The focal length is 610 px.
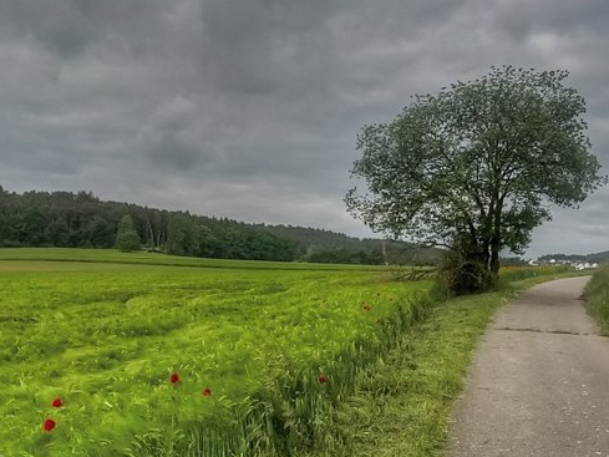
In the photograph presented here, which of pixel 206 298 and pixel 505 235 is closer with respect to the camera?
pixel 206 298

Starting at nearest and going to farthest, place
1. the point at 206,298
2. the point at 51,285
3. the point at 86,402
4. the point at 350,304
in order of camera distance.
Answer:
the point at 86,402, the point at 350,304, the point at 206,298, the point at 51,285

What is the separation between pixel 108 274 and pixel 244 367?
5081 centimetres

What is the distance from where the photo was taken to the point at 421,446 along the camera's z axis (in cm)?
714

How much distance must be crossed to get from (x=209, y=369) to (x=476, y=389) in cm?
499

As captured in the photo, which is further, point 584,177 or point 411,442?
point 584,177

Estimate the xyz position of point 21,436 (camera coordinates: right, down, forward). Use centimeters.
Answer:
(-246, 183, 484)

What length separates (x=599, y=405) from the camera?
978 cm

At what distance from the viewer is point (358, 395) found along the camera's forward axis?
8.96 meters

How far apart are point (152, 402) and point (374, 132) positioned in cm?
3577

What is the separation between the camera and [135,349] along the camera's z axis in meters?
13.6

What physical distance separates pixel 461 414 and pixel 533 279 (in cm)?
4988

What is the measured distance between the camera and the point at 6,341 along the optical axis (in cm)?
1470

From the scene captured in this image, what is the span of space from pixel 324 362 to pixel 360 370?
1576mm

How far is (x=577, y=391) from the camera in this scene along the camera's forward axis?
10.7 meters

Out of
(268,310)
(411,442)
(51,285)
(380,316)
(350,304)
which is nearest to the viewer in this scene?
(411,442)

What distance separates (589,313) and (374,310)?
42.3 ft

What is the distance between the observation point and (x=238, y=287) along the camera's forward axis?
135 feet

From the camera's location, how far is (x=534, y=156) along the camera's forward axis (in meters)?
37.8

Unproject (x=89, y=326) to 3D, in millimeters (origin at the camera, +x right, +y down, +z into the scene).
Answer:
(-6680, 3078, 17785)

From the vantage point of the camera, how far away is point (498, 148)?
38464mm

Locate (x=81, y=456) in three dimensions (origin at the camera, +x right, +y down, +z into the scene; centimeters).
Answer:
(-154, 159, 392)

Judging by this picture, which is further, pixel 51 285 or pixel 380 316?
pixel 51 285
